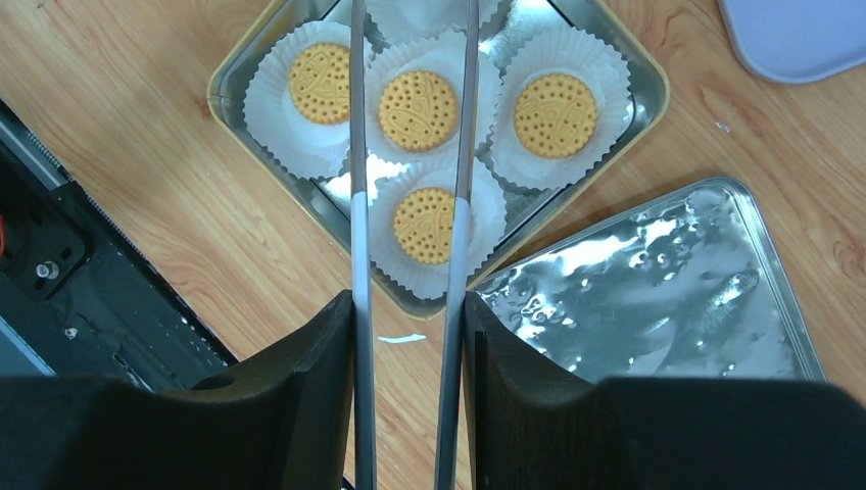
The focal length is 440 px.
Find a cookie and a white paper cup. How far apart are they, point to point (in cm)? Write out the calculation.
Cookie: pixel (555, 109), depth: about 25.4 cm
White paper cup: pixel (564, 51), depth: about 23.7 cm
Gap across the image: about 2.7 cm
Depth gap = 25.4 - 23.7 = 1.7 cm
Straight-line distance = sqrt(gap across the image^2 + depth gap^2) = sqrt(2.7^2 + 1.7^2) = 3.2 cm
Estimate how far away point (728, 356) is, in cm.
28.1
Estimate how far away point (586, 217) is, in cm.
28.0
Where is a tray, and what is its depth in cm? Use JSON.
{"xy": [323, 206], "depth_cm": 27.4}
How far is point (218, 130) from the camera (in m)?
0.302
